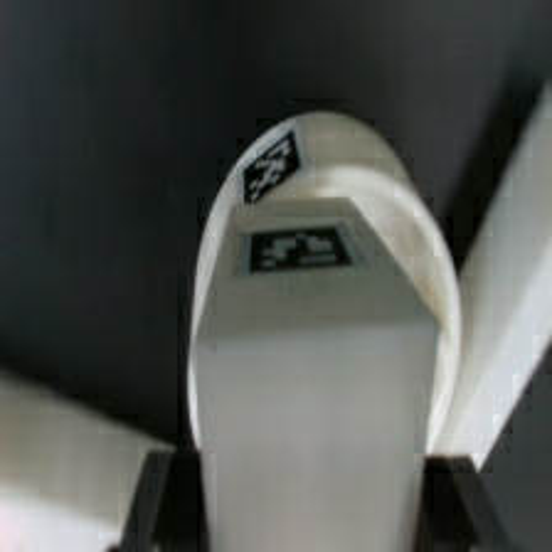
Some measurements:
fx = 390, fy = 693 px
viewer distance to the spot at pixel <479, 146>: 0.157 metres
camera-to-spot at pixel <442, 82> distance: 0.147 metres
the spot at pixel <486, 203> vs the spot at pixel <114, 146> closest: the spot at pixel <114, 146>
distance from the spot at pixel <368, 161> to the spot at pixel <486, 203>: 0.065 metres
sensor-to-spot at pixel <368, 161> distance: 0.135 metres
measured depth of the spot at pixel <496, 67>: 0.148 metres
